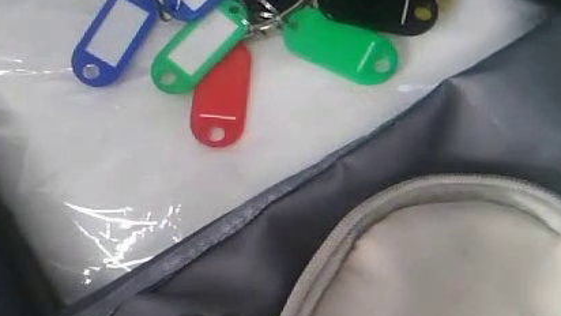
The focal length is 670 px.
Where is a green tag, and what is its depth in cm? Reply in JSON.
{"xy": [356, 52], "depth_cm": 25.6}
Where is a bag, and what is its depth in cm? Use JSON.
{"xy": [430, 277], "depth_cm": 20.9}
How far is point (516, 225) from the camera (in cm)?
21.9
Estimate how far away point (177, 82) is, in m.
0.266
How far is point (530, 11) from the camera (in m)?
0.249
